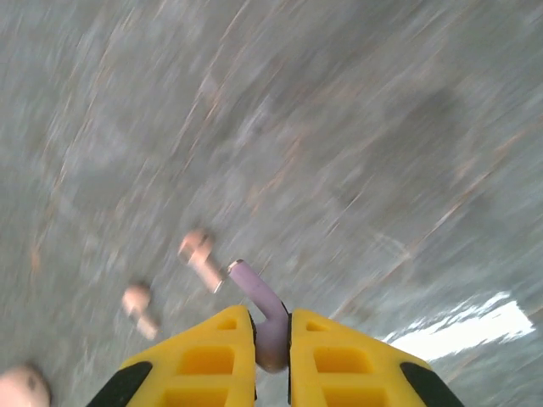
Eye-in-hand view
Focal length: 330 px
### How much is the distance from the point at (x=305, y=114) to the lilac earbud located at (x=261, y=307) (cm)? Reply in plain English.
Between the point at (x=305, y=114) and the lilac earbud located at (x=261, y=307), the distance is 8.8 cm.

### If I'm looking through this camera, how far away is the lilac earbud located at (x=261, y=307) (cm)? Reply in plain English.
The distance between the lens and the lilac earbud located at (x=261, y=307) is 8.9 cm.

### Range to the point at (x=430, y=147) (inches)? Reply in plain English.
The point at (x=430, y=147) lies at roughly 5.1 in from the camera.

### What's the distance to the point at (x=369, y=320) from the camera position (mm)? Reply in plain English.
The depth of the point at (x=369, y=320) is 153 mm.

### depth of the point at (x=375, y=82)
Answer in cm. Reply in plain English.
The depth of the point at (x=375, y=82) is 13.1 cm.

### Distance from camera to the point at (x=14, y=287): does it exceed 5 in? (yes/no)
yes

